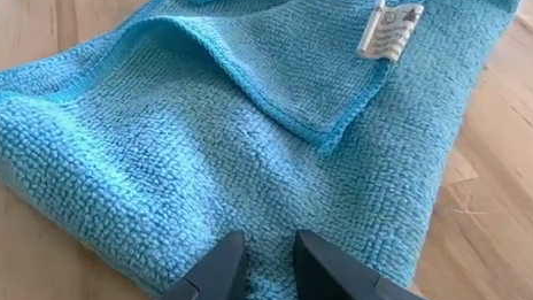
- distance camera to the white tag seen at column 387, row 27: 14 cm.
